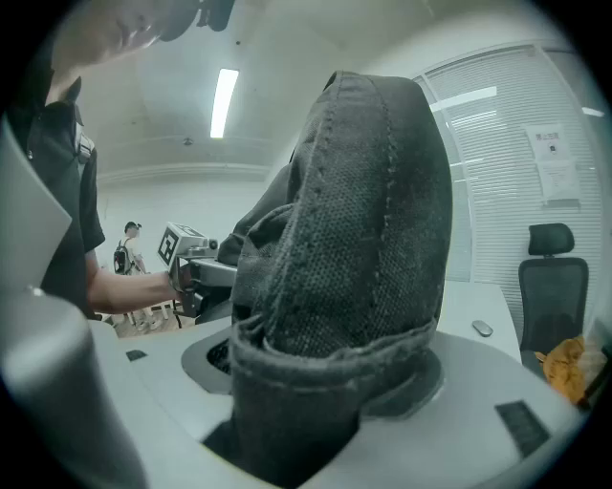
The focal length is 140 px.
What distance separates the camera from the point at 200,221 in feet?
8.85

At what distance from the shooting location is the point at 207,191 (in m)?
2.78

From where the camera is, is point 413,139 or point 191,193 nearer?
point 413,139

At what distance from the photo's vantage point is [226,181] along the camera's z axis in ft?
9.84

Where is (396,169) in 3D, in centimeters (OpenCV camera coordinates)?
(4.7, -3.9, 6.4)

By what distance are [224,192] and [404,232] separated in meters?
3.70

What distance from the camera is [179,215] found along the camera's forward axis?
8.011ft

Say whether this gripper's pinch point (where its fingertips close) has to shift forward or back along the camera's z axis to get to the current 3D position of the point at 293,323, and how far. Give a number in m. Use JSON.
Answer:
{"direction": "back", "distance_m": 0.047}

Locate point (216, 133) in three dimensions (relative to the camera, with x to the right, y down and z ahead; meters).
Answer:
(-1.427, -1.753, 1.748)

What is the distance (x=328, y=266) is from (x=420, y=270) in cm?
4.7

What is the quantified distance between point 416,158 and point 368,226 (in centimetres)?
5.5

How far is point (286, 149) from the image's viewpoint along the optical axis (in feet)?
8.31

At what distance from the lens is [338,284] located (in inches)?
2.39

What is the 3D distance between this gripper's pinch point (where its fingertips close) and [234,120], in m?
3.11

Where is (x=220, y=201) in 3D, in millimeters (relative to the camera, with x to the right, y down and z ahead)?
(-1951, -935, 2940)

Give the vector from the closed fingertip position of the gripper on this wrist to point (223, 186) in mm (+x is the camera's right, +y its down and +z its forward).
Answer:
(-1922, -1365, 2860)

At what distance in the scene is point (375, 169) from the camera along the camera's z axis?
0.215 feet

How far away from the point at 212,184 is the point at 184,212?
888 millimetres

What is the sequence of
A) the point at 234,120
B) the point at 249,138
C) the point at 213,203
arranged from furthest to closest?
the point at 213,203 → the point at 249,138 → the point at 234,120

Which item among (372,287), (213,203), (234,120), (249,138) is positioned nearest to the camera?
(372,287)

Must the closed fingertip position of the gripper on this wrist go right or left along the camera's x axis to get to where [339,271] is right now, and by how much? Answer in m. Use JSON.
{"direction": "right", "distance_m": 0.022}

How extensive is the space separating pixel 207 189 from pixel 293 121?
229.4 cm

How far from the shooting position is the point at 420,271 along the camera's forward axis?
6.0cm

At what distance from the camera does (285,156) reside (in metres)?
2.60

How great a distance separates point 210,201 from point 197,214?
1.377 ft

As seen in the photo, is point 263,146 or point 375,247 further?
point 263,146
